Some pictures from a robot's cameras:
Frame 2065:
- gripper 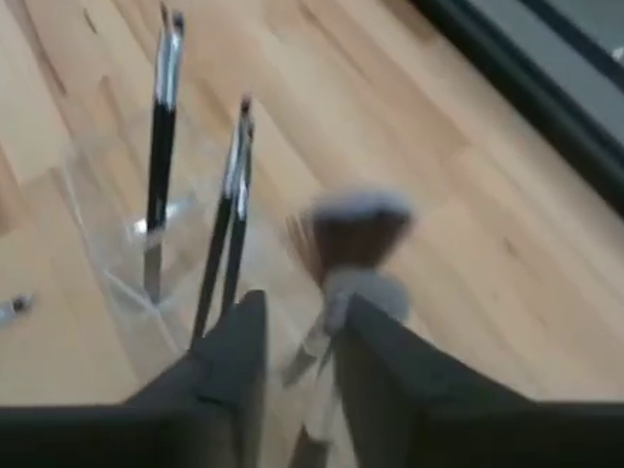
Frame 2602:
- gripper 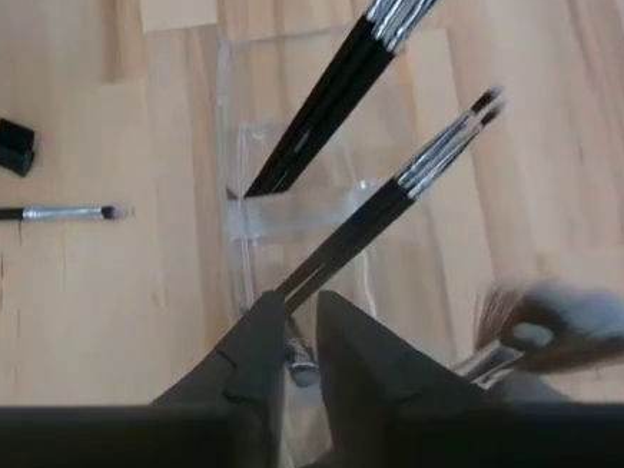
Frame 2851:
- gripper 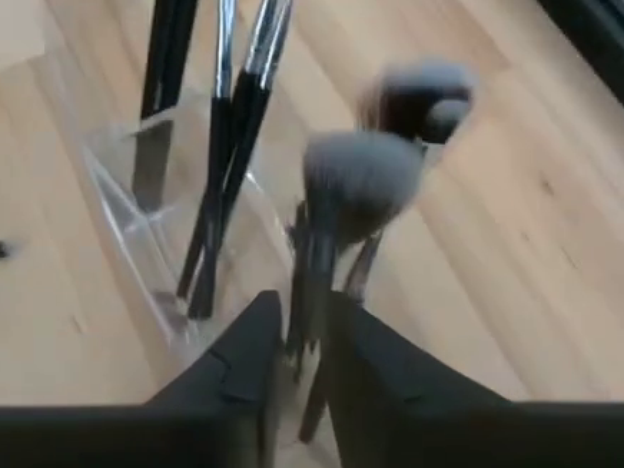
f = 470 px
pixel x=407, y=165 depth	10.2 centimetres
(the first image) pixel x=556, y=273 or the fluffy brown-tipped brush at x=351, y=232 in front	the fluffy brown-tipped brush at x=351, y=232
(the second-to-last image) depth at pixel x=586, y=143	25.1 centimetres
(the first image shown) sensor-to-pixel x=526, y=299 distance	26.5 centimetres
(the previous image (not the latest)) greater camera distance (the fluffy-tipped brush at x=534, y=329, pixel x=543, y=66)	pixel x=543, y=66
